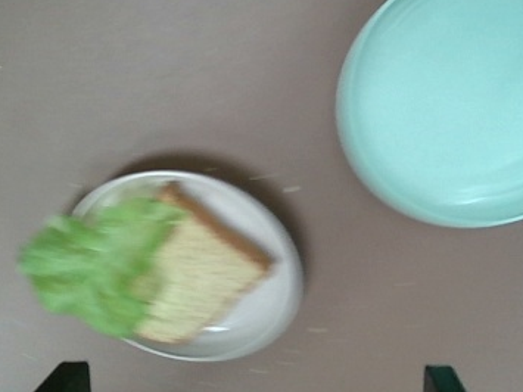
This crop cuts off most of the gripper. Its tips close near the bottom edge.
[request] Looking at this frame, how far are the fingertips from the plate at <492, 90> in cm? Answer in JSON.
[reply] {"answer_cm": 30.8}
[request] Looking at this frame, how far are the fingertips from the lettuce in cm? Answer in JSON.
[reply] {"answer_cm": 36.5}
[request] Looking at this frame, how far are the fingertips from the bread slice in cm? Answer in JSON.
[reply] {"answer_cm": 32.7}
